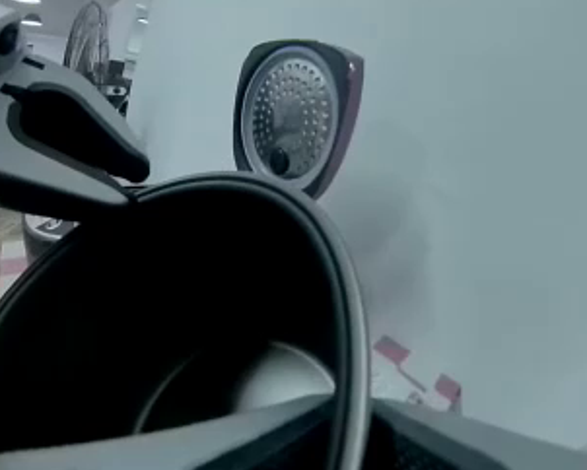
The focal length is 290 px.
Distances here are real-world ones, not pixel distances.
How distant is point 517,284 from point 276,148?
46.0 cm

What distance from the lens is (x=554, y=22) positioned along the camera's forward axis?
0.959ft

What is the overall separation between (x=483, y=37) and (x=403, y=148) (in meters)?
0.245

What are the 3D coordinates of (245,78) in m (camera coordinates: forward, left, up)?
(0.512, 0.093, 0.280)

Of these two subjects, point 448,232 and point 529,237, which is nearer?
point 529,237

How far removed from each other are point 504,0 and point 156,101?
58.14 inches

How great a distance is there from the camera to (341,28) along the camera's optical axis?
59.4cm

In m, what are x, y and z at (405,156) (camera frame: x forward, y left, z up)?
(0.509, -0.201, 0.150)

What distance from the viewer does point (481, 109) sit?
0.401m

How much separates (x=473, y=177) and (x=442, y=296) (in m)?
0.218

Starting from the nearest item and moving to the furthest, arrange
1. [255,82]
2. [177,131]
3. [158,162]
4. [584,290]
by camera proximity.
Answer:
1. [584,290]
2. [255,82]
3. [177,131]
4. [158,162]

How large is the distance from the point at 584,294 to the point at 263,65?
63.8 centimetres

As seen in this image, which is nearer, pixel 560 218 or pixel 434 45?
pixel 560 218

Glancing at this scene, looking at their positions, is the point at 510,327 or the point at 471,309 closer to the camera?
the point at 510,327

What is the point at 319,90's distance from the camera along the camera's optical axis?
0.411m

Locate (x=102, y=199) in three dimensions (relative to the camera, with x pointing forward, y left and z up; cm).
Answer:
(17.4, 11.8, 2.3)

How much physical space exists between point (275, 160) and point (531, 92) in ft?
1.432

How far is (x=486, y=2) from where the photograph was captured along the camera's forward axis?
1.202 feet

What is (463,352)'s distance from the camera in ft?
1.451

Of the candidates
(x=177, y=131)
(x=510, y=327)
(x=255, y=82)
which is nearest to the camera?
(x=510, y=327)

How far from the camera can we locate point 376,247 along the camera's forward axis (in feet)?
1.866

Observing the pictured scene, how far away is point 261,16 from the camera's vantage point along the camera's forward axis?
2.604 feet

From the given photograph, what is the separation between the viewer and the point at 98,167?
198 mm
